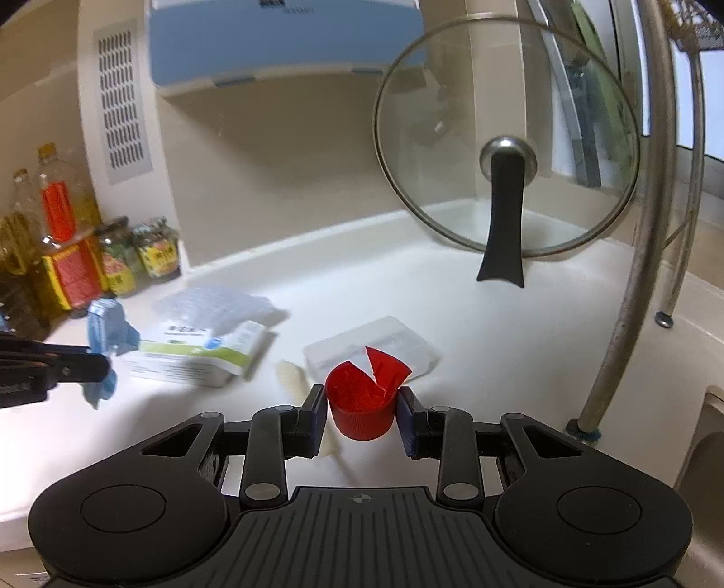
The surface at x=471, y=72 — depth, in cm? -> Maybe 43.0 cm.
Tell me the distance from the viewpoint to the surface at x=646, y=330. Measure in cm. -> The camera is 27.5 cm from the surface at x=646, y=330.
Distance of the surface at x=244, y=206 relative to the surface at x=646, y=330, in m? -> It's about 0.485 m.
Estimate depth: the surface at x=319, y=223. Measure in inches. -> About 16.7 in.
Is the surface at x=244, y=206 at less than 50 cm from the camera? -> Yes.
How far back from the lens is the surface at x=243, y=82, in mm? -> Maybe 252 mm.
